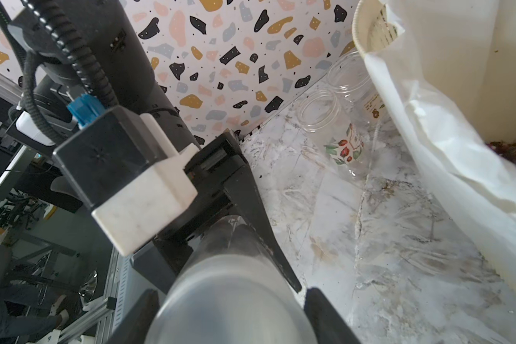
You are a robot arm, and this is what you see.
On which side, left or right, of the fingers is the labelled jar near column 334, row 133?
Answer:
Right, no doubt.
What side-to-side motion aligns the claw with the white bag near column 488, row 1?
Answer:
Looks like 213 mm to the right.
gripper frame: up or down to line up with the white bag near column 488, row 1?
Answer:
To aim directly at the white bag near column 488, row 1, the end effector must shift, in its own frame, up.
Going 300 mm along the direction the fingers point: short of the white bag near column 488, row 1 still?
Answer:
no
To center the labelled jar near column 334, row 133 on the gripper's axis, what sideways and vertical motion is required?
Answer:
Move 146 mm to the right and 55 mm down.
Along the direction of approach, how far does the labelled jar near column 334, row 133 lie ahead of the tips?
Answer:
It's 290 mm.
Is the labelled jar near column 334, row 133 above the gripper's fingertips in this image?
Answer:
Yes.
